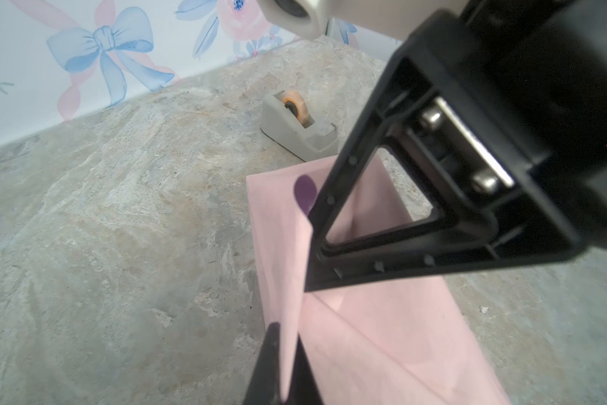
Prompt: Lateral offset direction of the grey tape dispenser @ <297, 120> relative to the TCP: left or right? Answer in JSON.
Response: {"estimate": "right"}

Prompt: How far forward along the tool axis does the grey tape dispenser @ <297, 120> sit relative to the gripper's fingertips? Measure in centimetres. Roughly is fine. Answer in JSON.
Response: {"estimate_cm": 28}

